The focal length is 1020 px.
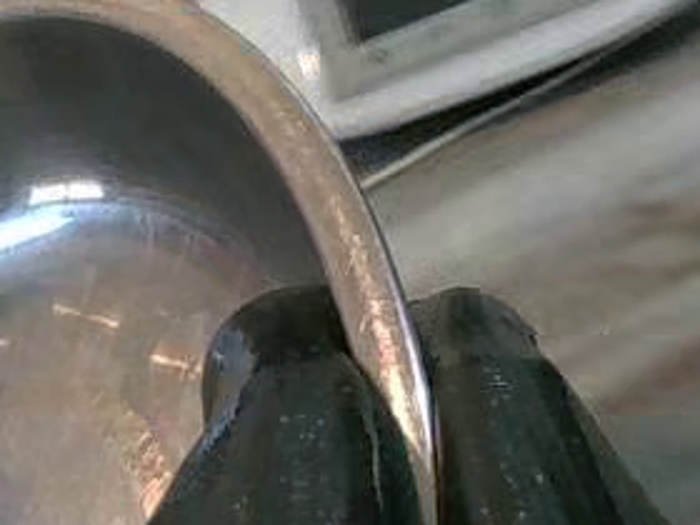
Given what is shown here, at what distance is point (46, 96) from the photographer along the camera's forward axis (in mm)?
145

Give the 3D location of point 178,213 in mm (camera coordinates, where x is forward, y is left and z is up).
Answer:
(150, 26, 7)

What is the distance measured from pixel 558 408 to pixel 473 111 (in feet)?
1.077

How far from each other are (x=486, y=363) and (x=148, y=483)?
7.3 centimetres

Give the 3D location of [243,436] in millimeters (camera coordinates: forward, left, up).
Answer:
(71, 8, -12)

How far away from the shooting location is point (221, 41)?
4.36 inches

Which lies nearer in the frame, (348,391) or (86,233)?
(348,391)

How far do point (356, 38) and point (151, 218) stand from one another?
0.246m

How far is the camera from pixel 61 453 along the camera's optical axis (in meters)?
0.147

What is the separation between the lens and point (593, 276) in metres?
0.284

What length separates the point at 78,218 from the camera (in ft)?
0.527

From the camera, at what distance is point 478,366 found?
79mm

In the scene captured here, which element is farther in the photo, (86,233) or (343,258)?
(86,233)

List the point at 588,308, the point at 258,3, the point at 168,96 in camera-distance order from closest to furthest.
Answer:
the point at 168,96
the point at 588,308
the point at 258,3

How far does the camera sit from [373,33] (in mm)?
384

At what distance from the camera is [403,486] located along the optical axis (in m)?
0.074

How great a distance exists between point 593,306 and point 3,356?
16.4 centimetres

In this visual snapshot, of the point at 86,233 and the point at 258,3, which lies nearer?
the point at 86,233

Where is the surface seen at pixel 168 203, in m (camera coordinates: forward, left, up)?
(0.151, 0.027, 0.009)

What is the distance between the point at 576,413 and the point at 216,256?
7.8 cm

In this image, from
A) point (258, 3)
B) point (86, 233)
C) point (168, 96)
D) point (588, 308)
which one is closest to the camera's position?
point (168, 96)

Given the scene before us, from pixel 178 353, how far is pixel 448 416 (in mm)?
74

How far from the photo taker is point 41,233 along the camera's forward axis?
0.538ft
